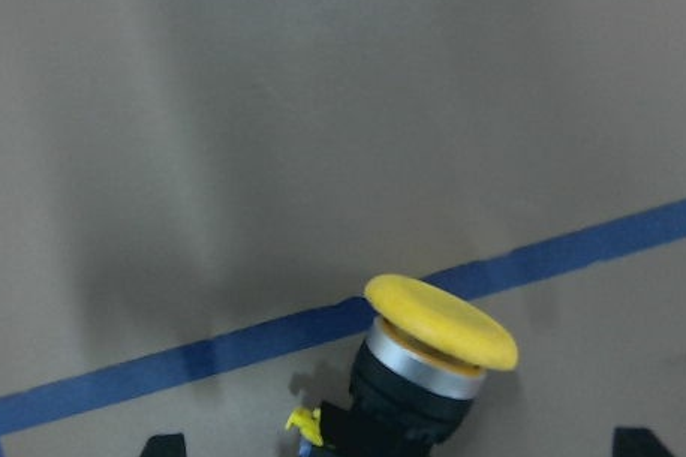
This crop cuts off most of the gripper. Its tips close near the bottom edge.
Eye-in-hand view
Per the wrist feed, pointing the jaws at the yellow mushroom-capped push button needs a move up.
